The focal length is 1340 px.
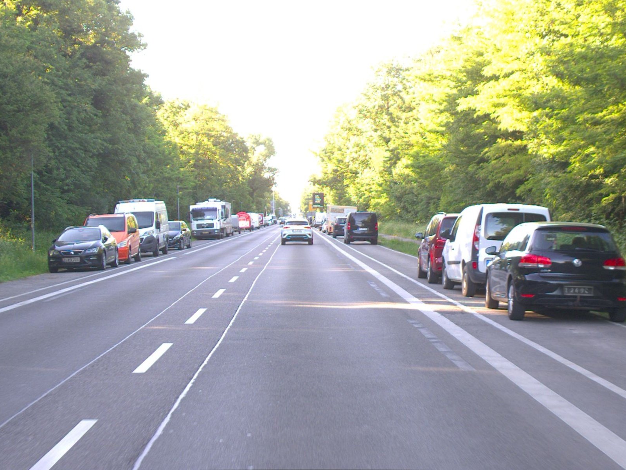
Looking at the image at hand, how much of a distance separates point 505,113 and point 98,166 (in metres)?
22.2

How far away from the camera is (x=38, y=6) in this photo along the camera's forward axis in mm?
73453

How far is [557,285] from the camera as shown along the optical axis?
1933 centimetres

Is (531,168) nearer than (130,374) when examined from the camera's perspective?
No

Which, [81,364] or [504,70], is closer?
[81,364]

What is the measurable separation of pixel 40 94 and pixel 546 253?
35.9 meters

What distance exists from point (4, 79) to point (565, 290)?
3612cm

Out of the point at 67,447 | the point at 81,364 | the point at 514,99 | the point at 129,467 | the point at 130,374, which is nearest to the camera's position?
the point at 129,467

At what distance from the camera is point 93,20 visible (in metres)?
78.2

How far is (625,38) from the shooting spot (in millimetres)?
42187

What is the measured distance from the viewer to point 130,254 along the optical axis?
149 feet

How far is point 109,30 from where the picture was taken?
7854 cm

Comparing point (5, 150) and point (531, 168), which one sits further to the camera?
point (531, 168)

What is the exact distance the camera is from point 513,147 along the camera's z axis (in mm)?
60084

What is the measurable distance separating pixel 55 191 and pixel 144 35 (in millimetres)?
15358

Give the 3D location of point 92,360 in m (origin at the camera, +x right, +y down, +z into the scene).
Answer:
(-2.31, 1.30, 14.05)

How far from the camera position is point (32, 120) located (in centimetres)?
5207

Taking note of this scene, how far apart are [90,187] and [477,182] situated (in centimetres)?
2108

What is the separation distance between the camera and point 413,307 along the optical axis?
22.0 m

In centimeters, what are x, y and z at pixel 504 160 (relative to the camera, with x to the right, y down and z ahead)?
(883, -341, 6178)

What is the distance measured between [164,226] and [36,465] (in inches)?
2007

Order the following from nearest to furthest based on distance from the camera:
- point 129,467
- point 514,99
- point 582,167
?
point 129,467, point 582,167, point 514,99

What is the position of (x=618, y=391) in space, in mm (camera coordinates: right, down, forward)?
(2656, 1345, 11653)
